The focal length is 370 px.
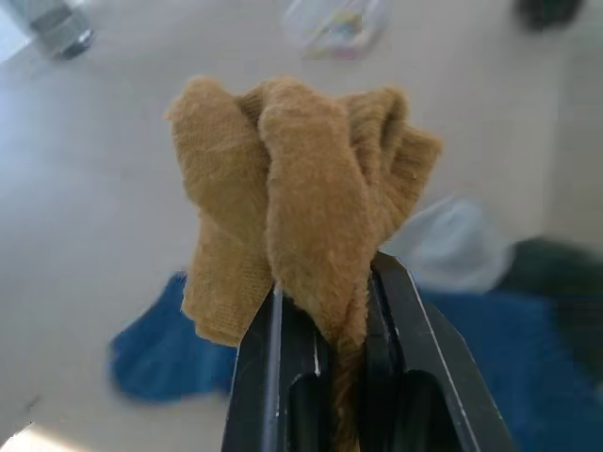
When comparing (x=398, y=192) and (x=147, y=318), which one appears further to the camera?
(x=147, y=318)

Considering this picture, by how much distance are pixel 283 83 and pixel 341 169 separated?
2.8 centimetres

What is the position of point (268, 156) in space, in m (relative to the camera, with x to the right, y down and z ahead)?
(-0.006, -0.015, 0.077)

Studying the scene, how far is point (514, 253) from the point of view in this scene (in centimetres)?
23.3

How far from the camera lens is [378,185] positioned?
8.3cm

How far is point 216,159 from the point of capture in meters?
0.079

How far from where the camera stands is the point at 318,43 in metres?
0.451

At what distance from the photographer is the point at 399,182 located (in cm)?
9.4

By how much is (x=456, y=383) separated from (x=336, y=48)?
1.476 ft

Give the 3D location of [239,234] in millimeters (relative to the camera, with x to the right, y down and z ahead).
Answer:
(-13, 2, 86)

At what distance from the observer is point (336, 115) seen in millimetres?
75

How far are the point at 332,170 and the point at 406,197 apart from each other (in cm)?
3.7

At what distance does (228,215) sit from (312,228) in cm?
2.8

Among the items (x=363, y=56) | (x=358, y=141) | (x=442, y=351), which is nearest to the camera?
(x=442, y=351)

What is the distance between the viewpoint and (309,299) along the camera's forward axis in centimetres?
6.0

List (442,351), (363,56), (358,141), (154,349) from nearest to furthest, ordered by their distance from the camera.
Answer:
1. (442,351)
2. (358,141)
3. (154,349)
4. (363,56)

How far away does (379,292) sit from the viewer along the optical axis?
0.225ft

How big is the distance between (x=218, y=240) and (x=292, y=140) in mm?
44

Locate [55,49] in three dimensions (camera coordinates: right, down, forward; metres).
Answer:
(-0.403, -0.296, 0.610)

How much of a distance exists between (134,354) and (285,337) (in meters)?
0.249

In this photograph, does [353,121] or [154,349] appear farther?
[154,349]

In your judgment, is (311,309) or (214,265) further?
(214,265)

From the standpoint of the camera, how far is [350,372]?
0.060 m
